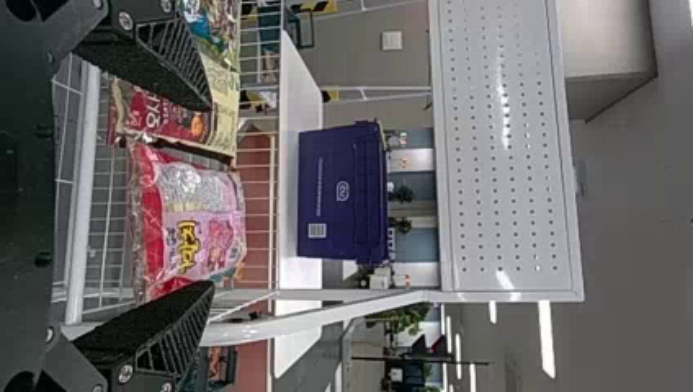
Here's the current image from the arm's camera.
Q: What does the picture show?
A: A sideways view of a gripper reaching toward snack bags in a white wire basket, with a dark blue crate and a white perforated panel behind them.
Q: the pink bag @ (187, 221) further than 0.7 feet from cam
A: yep
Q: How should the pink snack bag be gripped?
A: Gently, without crushing the contents
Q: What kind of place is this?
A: An indoor room with store-like shelving
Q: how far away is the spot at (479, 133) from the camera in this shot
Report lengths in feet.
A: 1.8
